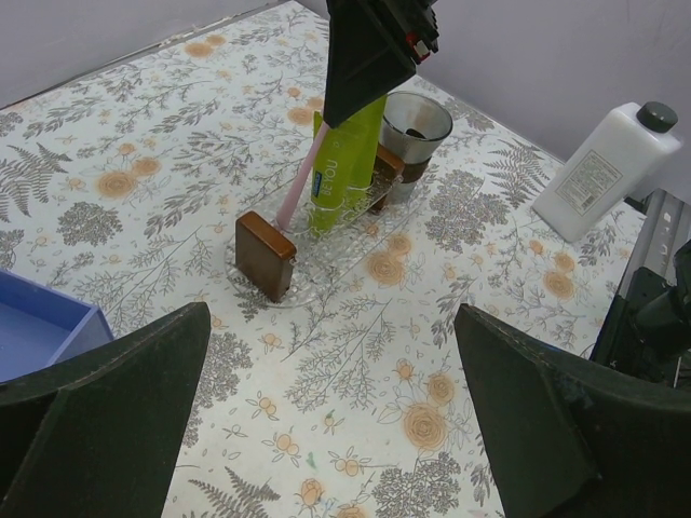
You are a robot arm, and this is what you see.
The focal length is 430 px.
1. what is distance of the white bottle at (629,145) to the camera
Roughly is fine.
Somewhere near 45 centimetres.
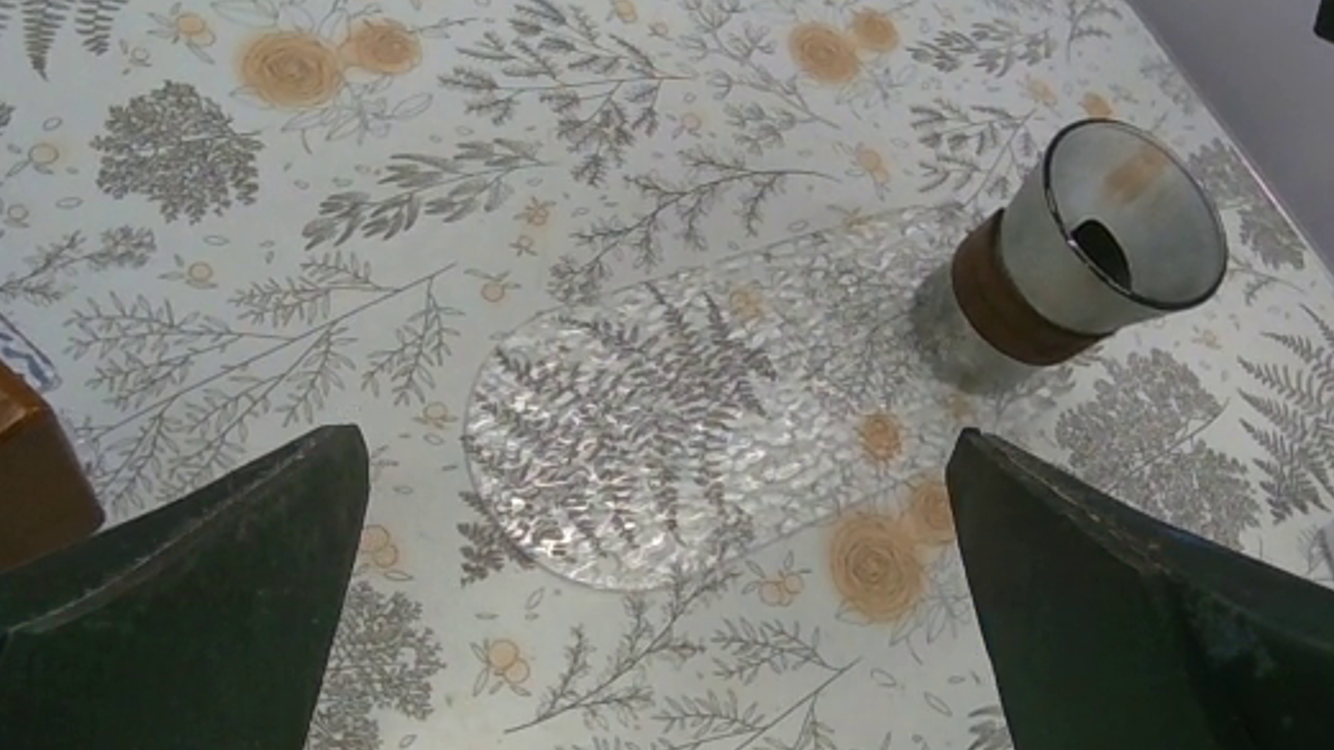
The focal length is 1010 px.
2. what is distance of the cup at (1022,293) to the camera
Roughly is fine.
Somewhere near 39 centimetres.
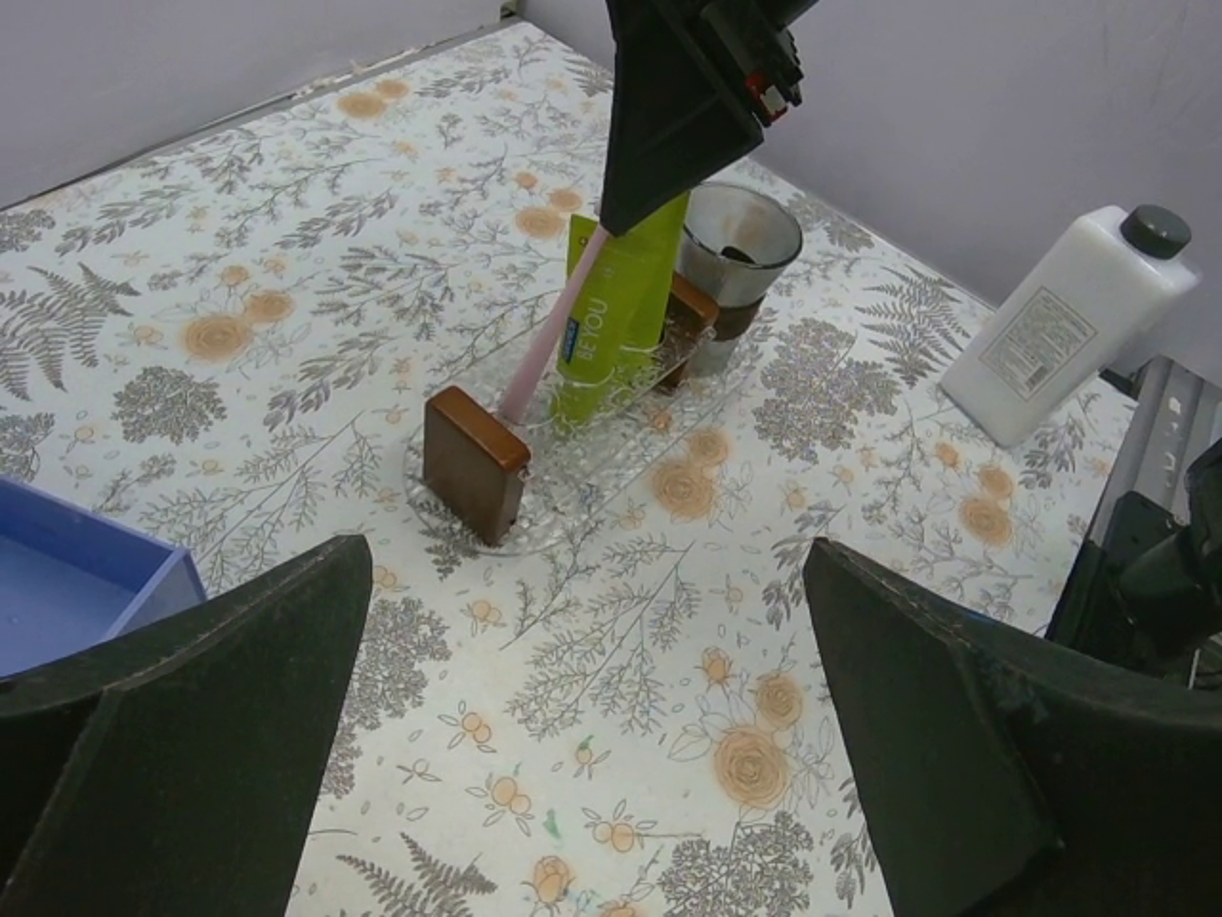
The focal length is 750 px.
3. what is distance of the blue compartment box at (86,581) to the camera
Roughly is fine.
Somewhere near 37 centimetres.
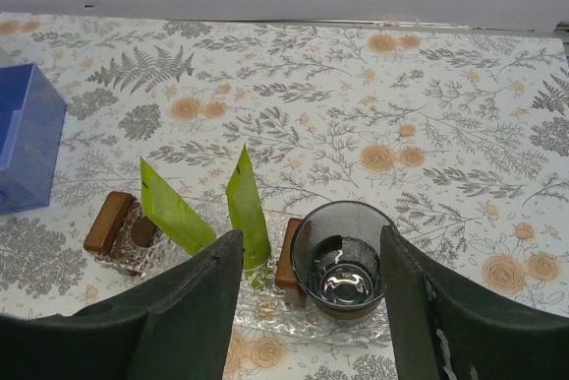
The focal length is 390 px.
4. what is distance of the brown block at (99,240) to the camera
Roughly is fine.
Somewhere near 33 centimetres.
